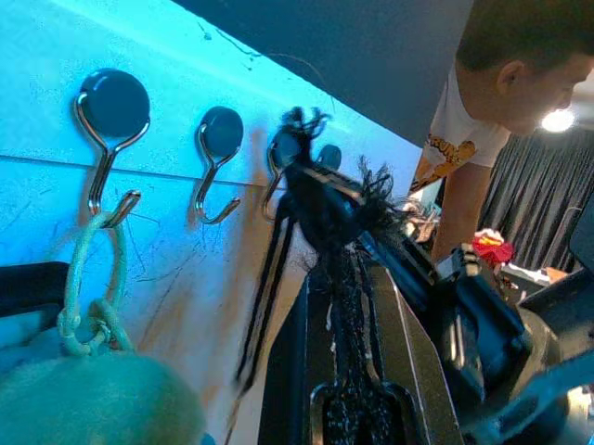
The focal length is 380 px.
Looking through the camera, the point at (349, 71) is about 20 cm away.
The point at (251, 198) appears at a camera distance of 17 cm.
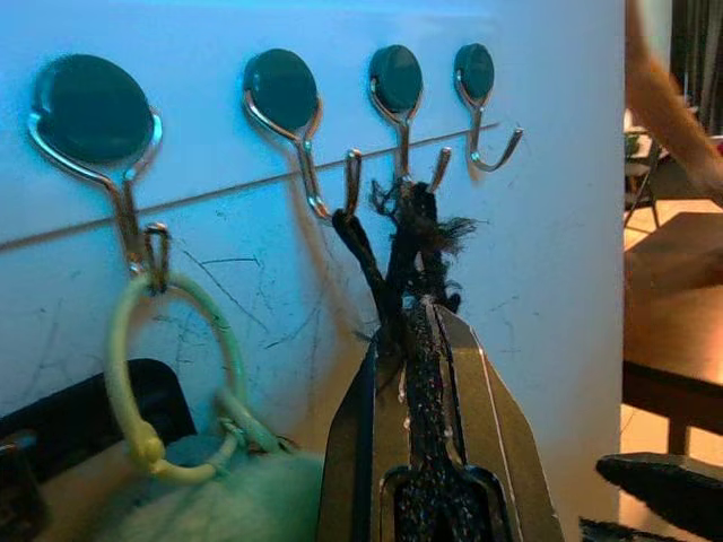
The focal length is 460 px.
Looking through the camera, the hook near (403, 136) is about 14 cm away.
The point at (112, 256) appears at a camera distance of 9 cm.
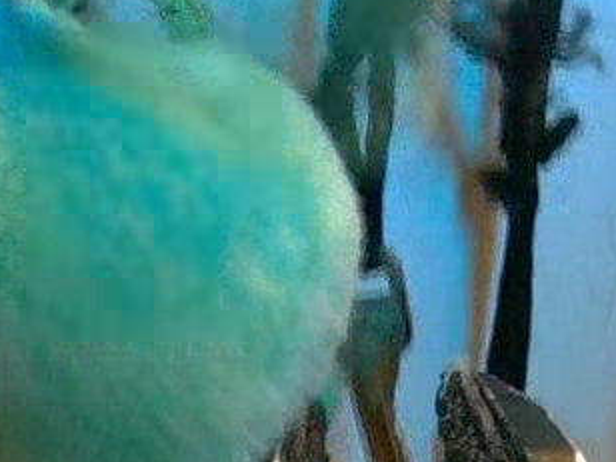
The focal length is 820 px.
Looking through the camera, the point at (63, 387) is about 6 cm away.
The point at (301, 225) appears at a camera distance of 8 cm.
